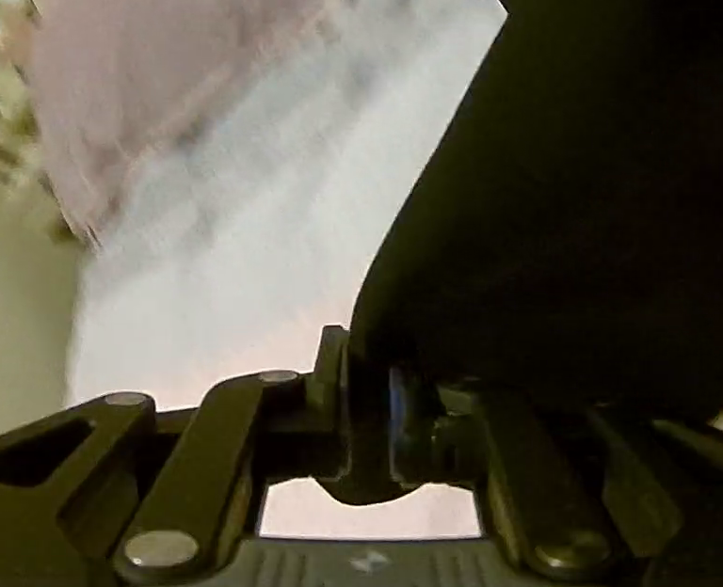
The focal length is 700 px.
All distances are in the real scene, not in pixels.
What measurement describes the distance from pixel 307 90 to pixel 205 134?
22.3 centimetres

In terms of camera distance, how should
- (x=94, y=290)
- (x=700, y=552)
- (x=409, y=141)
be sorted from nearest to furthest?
(x=700, y=552), (x=409, y=141), (x=94, y=290)

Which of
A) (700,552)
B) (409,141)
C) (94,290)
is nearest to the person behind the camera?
(700,552)

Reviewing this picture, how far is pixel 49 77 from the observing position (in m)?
1.08

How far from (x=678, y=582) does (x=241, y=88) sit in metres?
0.94

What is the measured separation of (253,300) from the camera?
739 mm

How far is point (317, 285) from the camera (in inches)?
26.10

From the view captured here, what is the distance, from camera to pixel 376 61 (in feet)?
2.36

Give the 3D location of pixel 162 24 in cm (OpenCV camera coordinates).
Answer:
(-29.5, -38.5, 94.2)

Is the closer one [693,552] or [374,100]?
[693,552]

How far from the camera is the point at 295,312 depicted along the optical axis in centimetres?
67.6

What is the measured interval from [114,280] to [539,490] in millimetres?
1043

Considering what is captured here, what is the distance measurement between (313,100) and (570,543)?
0.76 meters

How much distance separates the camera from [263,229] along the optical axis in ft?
2.52

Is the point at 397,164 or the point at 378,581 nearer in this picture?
the point at 378,581

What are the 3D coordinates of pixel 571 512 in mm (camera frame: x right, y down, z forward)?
(22, 24, 71)

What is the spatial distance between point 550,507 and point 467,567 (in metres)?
0.01

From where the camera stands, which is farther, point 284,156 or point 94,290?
point 94,290

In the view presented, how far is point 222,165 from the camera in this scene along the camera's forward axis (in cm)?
88.9

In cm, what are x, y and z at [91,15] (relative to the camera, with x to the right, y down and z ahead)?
(-43.8, -43.3, 100.1)

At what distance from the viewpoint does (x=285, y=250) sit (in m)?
0.72

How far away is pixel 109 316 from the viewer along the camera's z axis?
1010mm

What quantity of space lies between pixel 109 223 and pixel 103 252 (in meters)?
0.05
